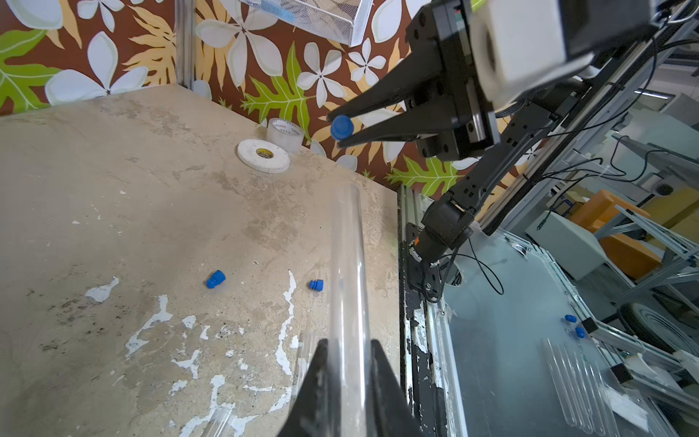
Could you tell me how far apart the held test tube at [348, 265] and pixel [484, 335] really are in m? A rough figure will do. 0.49 m
Could you tell me how far apart pixel [269, 186] and pixel [525, 52] really are in m? A rough figure will do. 0.50 m
Could you tell me how far apart pixel [476, 48] and pixel [164, 204] really are in m? A rough figure will do. 0.45 m
Could you tell me how far apart pixel [130, 154] and pixel [590, 388] really are in m? A rough figure will do. 0.95 m
distance from camera to the held test tube at [348, 265] in m? A rough figure will do. 0.10 m
Where along the depth axis is pixel [130, 154], counting from the camera in m? A rough figure will do. 0.44 m
which one is more distant pixel [525, 52] or pixel [590, 388] pixel [590, 388]
depth check: pixel [269, 186] vs pixel [476, 48], which is farther pixel [269, 186]
